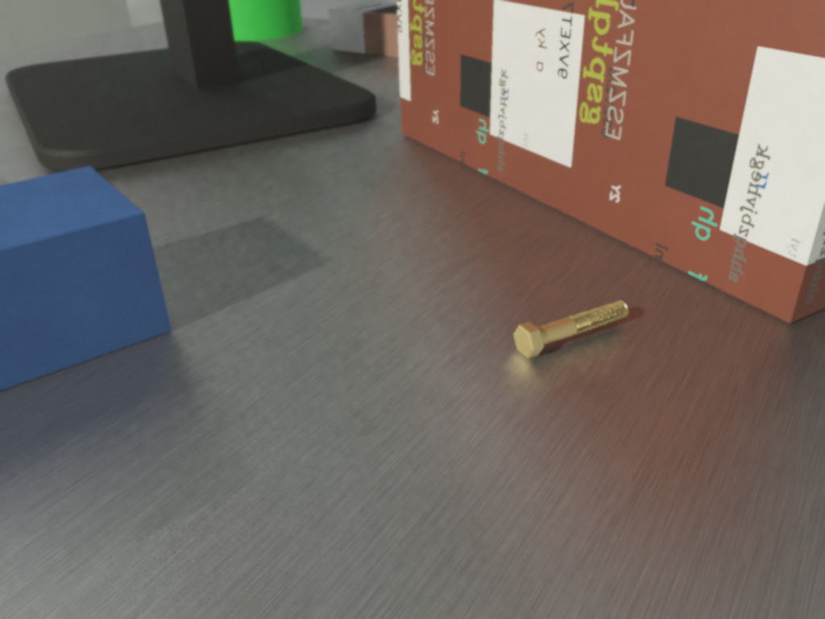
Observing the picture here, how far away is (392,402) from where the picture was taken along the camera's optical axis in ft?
0.56

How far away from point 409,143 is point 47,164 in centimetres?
16.2

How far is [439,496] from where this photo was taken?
14.5 centimetres

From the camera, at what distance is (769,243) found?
195 millimetres

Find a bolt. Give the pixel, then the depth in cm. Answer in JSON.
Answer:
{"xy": [565, 328], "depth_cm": 18.8}

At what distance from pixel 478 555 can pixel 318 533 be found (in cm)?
3.1

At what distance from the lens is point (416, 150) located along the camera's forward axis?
0.33 m

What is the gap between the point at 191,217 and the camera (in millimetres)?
272

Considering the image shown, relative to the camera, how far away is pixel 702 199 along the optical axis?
0.21 metres

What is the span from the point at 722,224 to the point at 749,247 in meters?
0.01

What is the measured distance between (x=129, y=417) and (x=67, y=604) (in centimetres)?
5.2

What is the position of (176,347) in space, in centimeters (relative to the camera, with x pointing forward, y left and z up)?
(19.5, 6.4, -1.0)

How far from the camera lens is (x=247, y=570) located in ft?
0.43

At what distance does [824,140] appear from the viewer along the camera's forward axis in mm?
174

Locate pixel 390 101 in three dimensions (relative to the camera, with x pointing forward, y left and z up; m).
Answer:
(0.411, 0.013, 0.118)

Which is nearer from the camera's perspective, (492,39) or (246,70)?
(492,39)

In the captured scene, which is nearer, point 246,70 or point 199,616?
point 199,616

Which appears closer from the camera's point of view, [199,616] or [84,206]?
[199,616]
